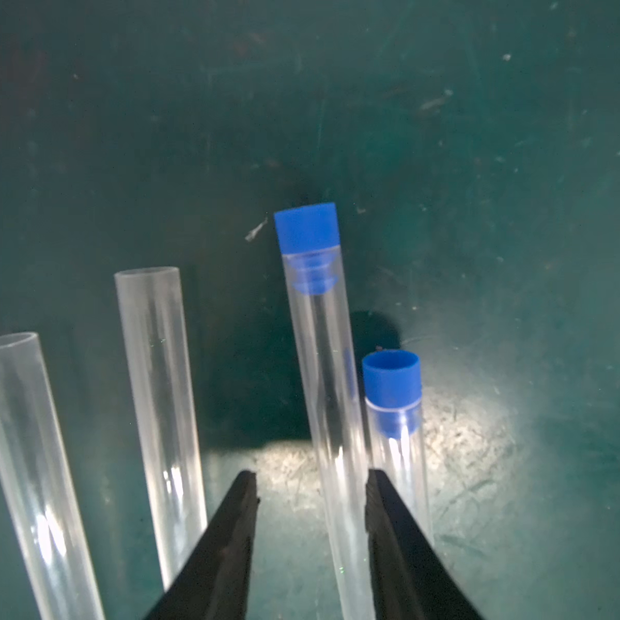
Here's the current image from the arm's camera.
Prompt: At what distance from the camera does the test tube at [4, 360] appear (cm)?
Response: roughly 9.8 cm

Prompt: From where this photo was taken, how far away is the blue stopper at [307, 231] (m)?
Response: roughly 0.082 m

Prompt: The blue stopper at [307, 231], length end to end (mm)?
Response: roughly 15 mm

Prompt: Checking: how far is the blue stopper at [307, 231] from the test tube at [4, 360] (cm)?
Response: roughly 9.3 cm

